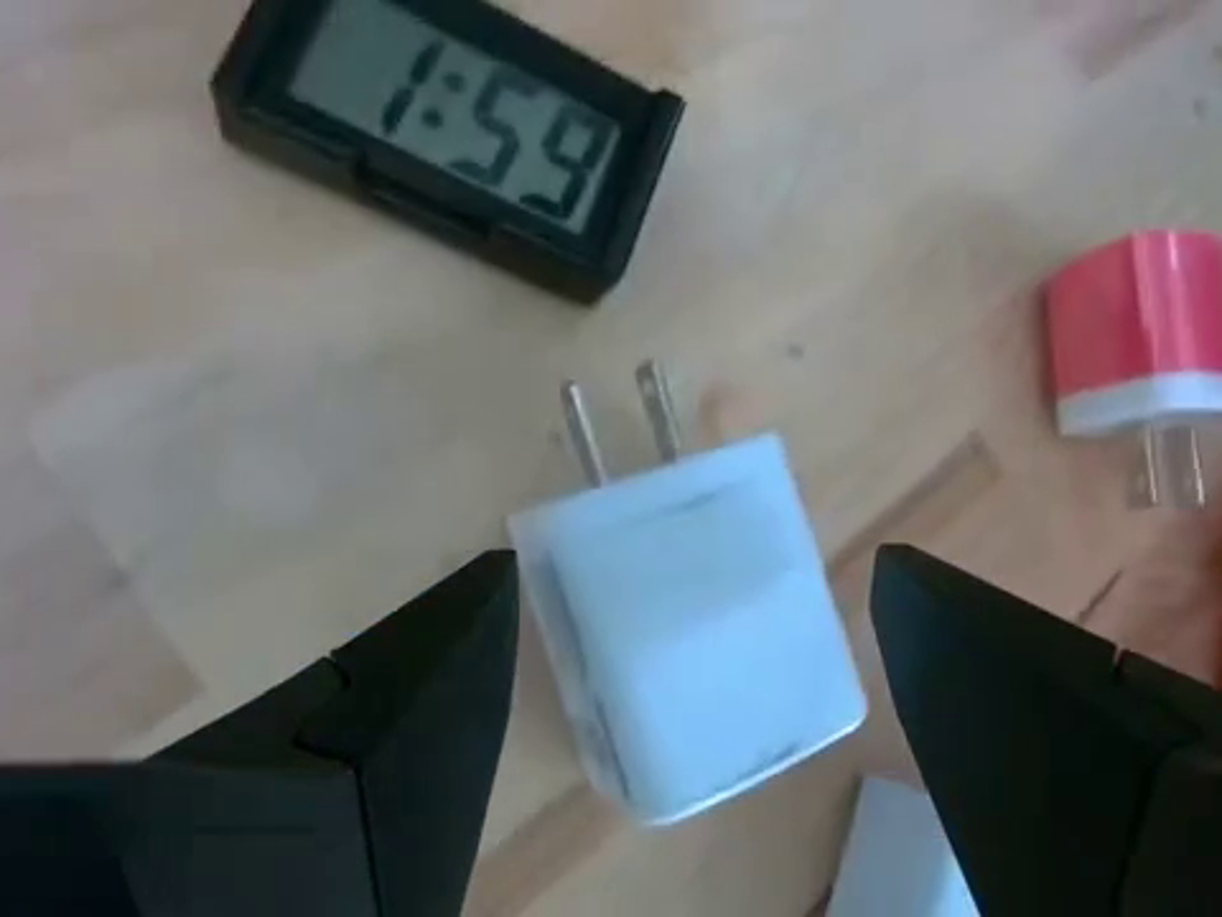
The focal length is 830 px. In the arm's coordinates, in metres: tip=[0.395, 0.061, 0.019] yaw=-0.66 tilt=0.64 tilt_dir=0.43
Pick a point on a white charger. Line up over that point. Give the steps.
White charger: pixel (688, 620)
Where the gripper would land: (712, 599)
Offset right in the picture ≈ -0.003 m
Offset up in the picture ≈ -0.002 m
Picture right, in the arm's axes = (cos(yaw), sin(yaw)) = (cos(-0.66), sin(-0.66)) = (0.790, -0.613)
Picture up, in the arm's axes = (-sin(yaw), cos(yaw)) = (0.613, 0.790)
Move = offset right × picture right + offset up × picture up = -0.003 × (0.790, -0.613) + (-0.002) × (0.613, 0.790) = (-0.004, 0.000) m
New position = tip + move = (0.395, 0.061) + (-0.004, 0.000) = (0.391, 0.061) m
Length of the move = √((-0.004)² + 0.000²) = 0.004 m
Lined up already (within 0.02 m)? 0.004 < 0.02, so yes
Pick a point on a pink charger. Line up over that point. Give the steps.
Pink charger: pixel (1146, 332)
Where the gripper would land: (712, 599)
Offset right in the picture ≈ 0.088 m
Offset up in the picture ≈ 0.049 m
Picture right, in the arm's axes = (cos(yaw), sin(yaw)) = (cos(-0.66), sin(-0.66)) = (0.790, -0.613)
Picture up, in the arm's axes = (-sin(yaw), cos(yaw)) = (0.613, 0.790)
Move = offset right × picture right + offset up × picture up = 0.088 × (0.790, -0.613) + 0.049 × (0.613, 0.790) = (0.100, -0.015) m
New position = tip + move = (0.395, 0.061) + (0.100, -0.015) = (0.495, 0.046) m
Length of the move = √(0.100² + (-0.015)²) = 0.101 m
Lined up already (within 0.02 m)? 0.101 ≥ 0.02, so no
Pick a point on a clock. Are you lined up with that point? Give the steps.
Clock: pixel (446, 141)
Where the gripper would land: (712, 599)
Offset right in the picture ≈ -0.038 m
Offset up in the picture ≈ 0.067 m
Picture right, in the arm's axes = (cos(yaw), sin(yaw)) = (cos(-0.66), sin(-0.66)) = (0.790, -0.613)
Picture up, in the arm's axes = (-sin(yaw), cos(yaw)) = (0.613, 0.790)
Move = offset right × picture right + offset up × picture up = -0.038 × (0.790, -0.613) + 0.067 × (0.613, 0.790) = (0.011, 0.076) m
New position = tip + move = (0.395, 0.061) + (0.011, 0.076) = (0.406, 0.137) m
Length of the move = √(0.011² + 0.076²) = 0.077 m
Lined up (within 0.02 m)? 0.077 ≥ 0.02, so no
